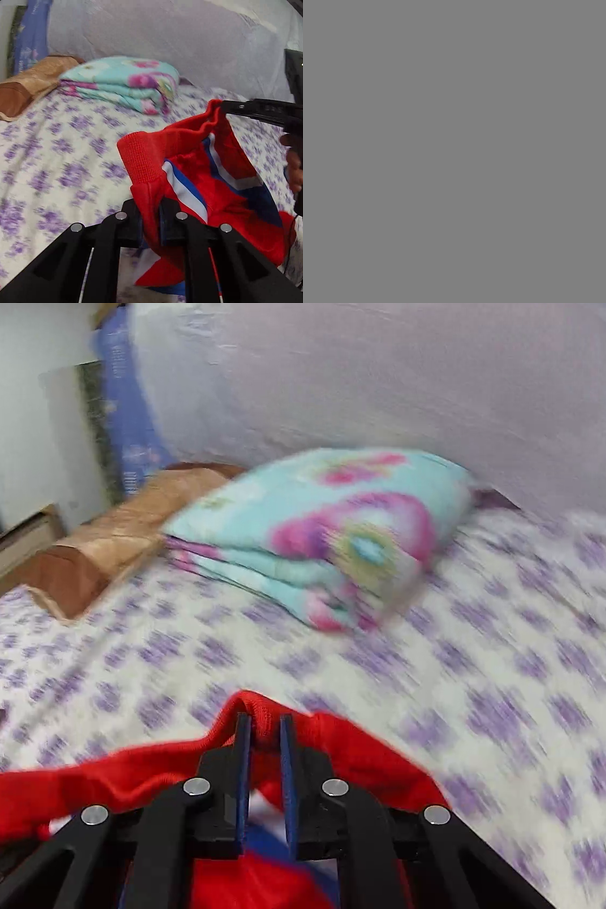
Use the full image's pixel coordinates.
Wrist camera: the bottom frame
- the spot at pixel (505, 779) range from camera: 22.7 cm
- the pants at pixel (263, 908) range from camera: 13.2 cm
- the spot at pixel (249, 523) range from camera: 46.2 cm
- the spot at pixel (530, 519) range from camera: 49.5 cm
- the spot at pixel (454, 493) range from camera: 50.0 cm
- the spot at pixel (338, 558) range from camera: 35.6 cm
